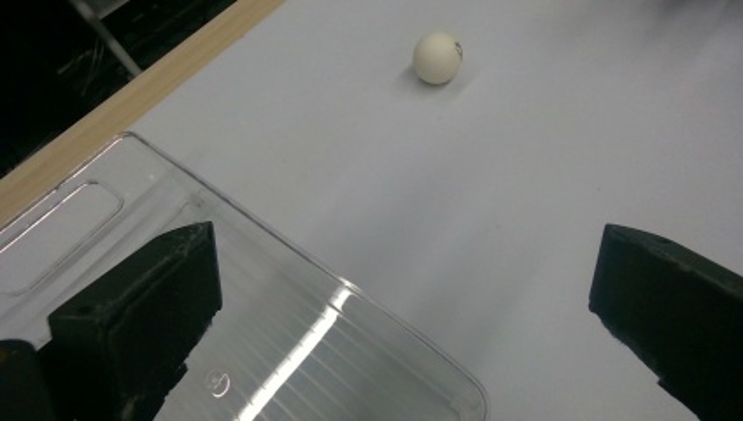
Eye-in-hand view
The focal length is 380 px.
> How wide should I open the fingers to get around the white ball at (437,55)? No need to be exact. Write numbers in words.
four centimetres
